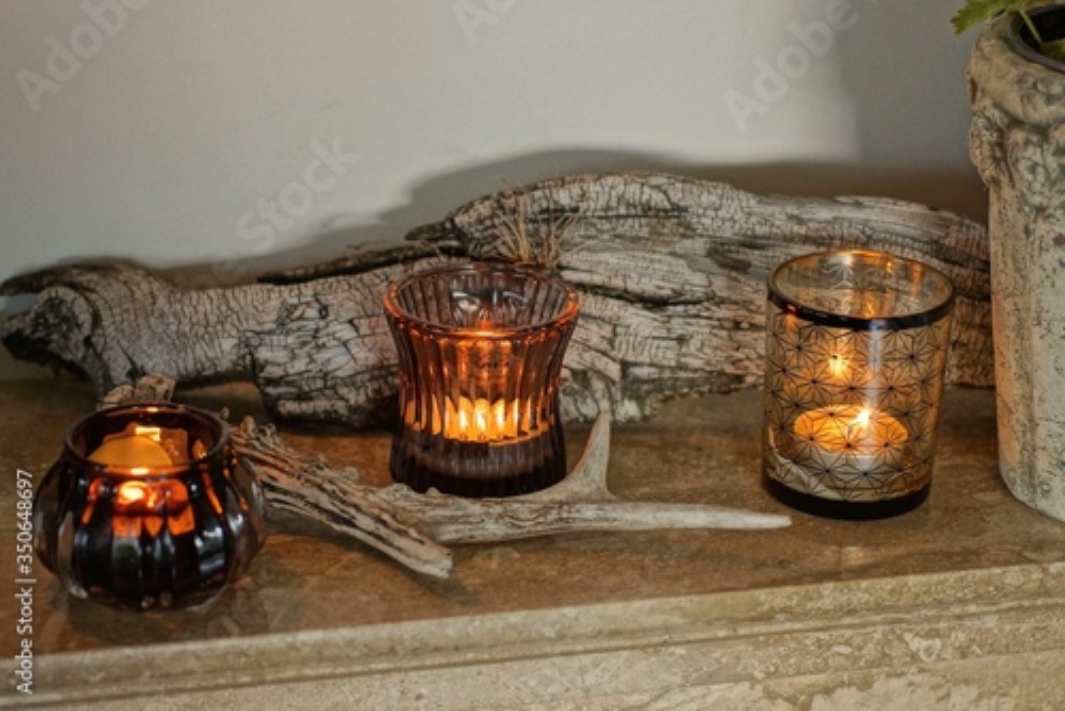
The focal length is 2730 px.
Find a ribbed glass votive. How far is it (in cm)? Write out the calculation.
Position in the image: (480, 377)
Edges: (476, 494), (484, 265)
Size in pixels = √((484 - 476)² + (494 - 265)²) = 229 px
Physical size ≈ 8.8 cm
Depth = focal length × physical size / size in pixels = 2730 × 8.8 / 229 = 104.9 cm
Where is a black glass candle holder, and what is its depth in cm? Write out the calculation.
Position in the image: (148, 509)
Edges: (35, 516), (263, 501)
Size in pixels = √((263 - 35)² + (516 - 501)²) = 228 px
Physical size ≈ 8.0 cm
Depth = focal length × physical size / size in pixels = 2730 × 8.0 / 228 = 95.8 cm
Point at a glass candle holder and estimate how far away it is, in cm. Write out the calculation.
Position in the image: (853, 382)
Edges: (842, 516), (865, 252)
Size in pixels = √((865 - 842)² + (516 - 252)²) = 265 px
Physical size ≈ 10.2 cm
Depth = focal length × physical size / size in pixels = 2730 × 10.2 / 265 = 105.1 cm
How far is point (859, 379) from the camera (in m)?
1.05
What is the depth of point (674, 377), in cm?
111.6
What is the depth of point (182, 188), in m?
1.11
